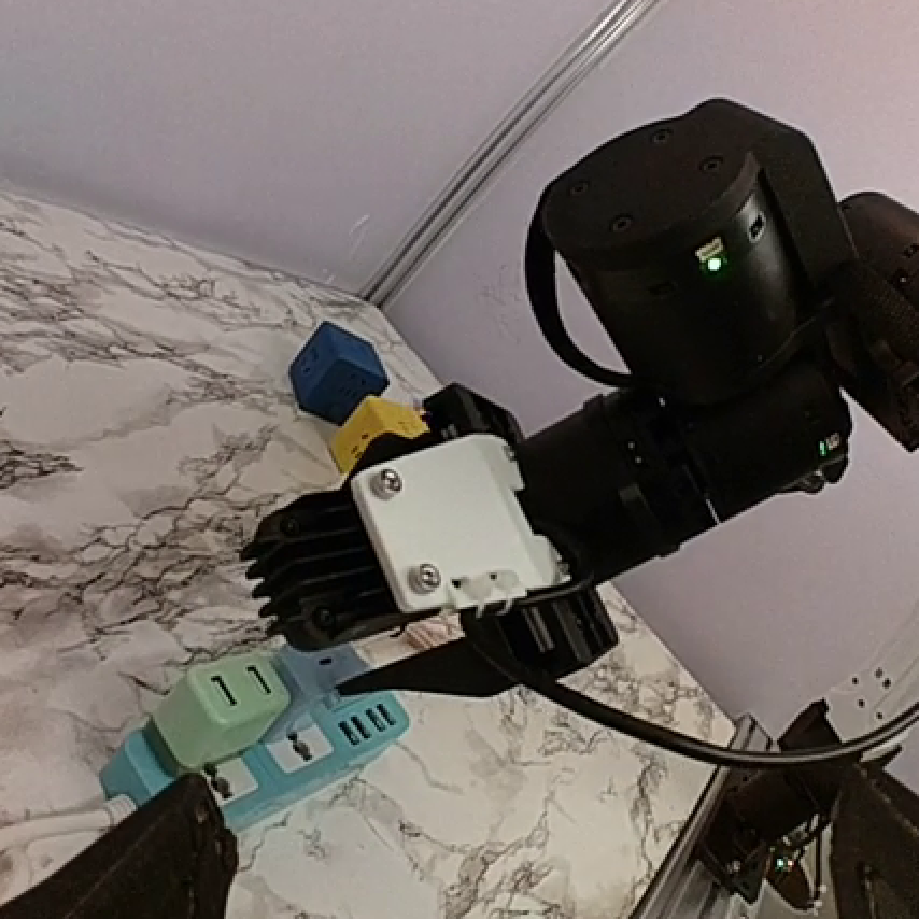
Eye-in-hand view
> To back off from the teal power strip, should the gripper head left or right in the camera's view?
right
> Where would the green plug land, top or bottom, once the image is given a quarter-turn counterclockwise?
bottom
